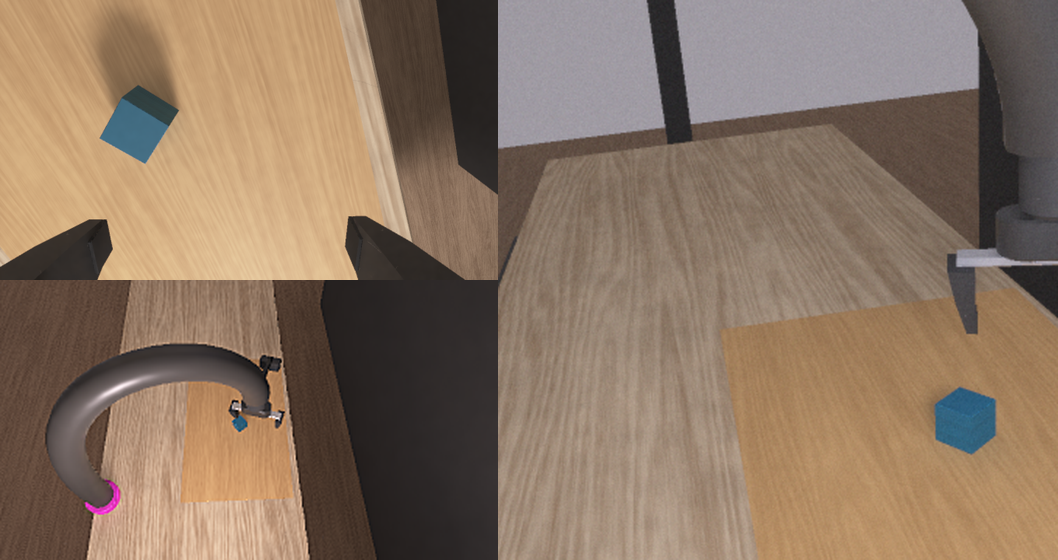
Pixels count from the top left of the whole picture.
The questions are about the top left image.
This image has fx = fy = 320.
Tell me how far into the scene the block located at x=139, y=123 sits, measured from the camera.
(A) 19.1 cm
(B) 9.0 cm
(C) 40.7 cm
A
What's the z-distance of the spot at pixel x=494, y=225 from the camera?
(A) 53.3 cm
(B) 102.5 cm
B
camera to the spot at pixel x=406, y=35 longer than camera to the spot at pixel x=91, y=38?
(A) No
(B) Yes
B
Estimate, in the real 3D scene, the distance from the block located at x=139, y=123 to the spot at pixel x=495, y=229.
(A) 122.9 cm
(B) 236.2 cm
A
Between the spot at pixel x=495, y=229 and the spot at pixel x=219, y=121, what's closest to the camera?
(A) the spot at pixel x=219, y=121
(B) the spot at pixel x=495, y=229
A
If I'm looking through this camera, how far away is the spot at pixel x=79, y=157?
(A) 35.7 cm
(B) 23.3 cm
B
